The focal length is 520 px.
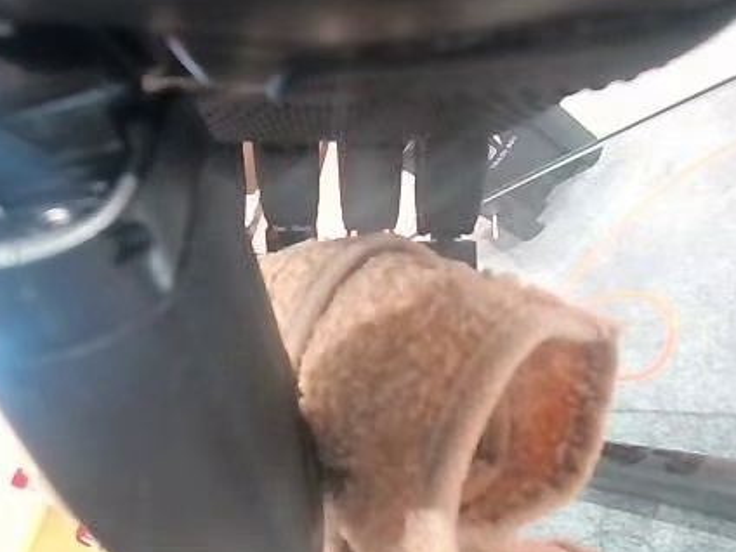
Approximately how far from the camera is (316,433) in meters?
0.084

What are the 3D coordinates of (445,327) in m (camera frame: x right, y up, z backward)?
(0.012, -0.008, -0.083)

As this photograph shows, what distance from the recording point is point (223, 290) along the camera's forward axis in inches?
2.47

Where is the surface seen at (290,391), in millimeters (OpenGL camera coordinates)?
(-12, -18, -79)

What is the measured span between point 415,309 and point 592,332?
0.100 ft

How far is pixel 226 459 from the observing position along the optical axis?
68mm

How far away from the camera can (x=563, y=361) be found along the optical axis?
95 mm

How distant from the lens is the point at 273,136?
6.8 centimetres

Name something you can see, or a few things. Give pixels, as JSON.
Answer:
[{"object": "cloth", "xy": [441, 407]}]

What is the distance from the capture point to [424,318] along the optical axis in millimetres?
84

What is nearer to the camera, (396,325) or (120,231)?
(120,231)

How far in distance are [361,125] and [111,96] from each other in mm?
30

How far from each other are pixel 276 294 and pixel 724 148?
77.2 centimetres

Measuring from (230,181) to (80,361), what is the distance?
2.7 centimetres

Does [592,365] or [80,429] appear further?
[592,365]

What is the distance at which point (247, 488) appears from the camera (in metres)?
0.072

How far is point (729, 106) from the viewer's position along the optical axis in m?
0.728

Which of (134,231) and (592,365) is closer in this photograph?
(134,231)
